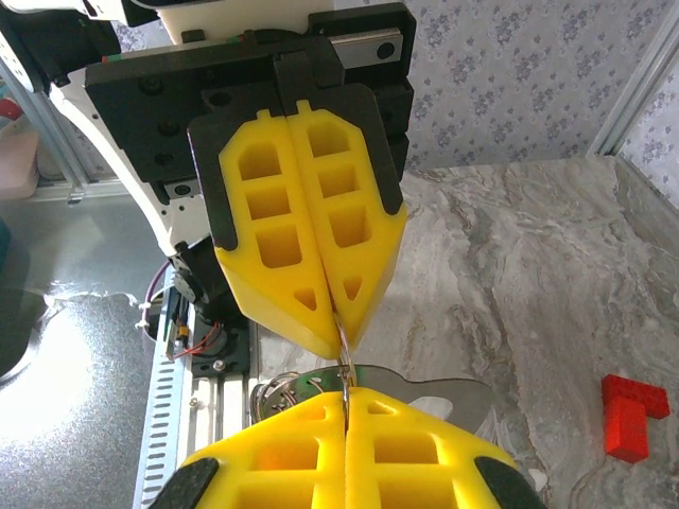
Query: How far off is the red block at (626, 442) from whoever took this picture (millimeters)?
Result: I'd estimate 438 millimeters.
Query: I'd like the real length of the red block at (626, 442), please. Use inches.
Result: Probably 2.5 inches.
